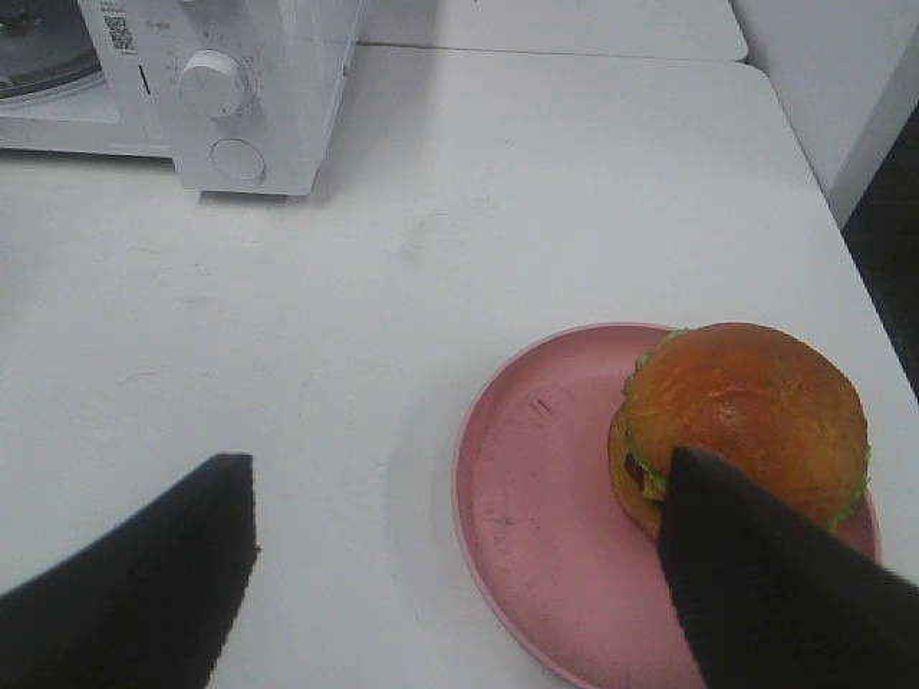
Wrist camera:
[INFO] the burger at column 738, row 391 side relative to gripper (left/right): Right
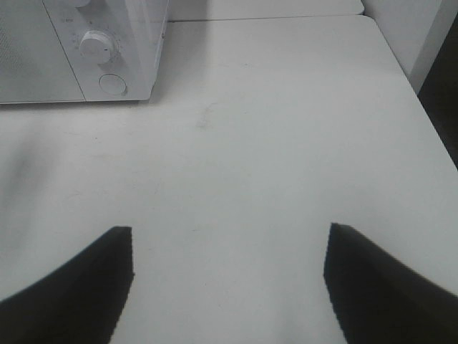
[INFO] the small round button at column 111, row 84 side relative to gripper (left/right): Left
